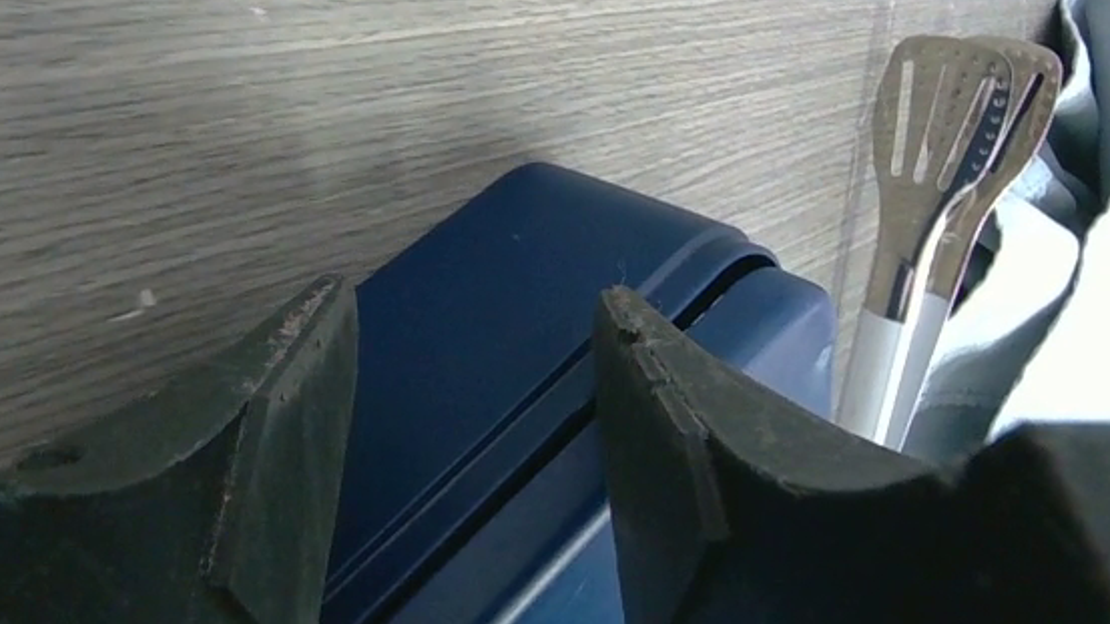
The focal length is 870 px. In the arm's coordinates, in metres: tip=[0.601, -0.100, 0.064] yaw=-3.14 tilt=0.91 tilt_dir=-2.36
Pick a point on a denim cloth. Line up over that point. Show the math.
Denim cloth: pixel (1090, 334)
Spot straight below the gripper: (343, 231)
Offset right in the image: about 0.401 m
Offset up in the image: about -0.137 m
Image right, in the arm's axes = (cos(yaw), sin(yaw)) = (cos(-3.14), sin(-3.14)) = (-1.000, -0.002)
Image up, in the arm's axes = (-sin(yaw), cos(yaw)) = (0.002, -1.000)
Move = offset right * image right + offset up * image up = 0.401 * (-1.000, -0.002) + (-0.137) * (0.002, -1.000) = (-0.401, 0.136) m
New position = tip + move = (0.601, -0.100) + (-0.401, 0.136) = (0.200, 0.036) m
Length of the move = sqrt((-0.401)^2 + 0.136^2) = 0.423 m
Lined up to begin with (within 0.02 m)? 0.423 >= 0.02, so no
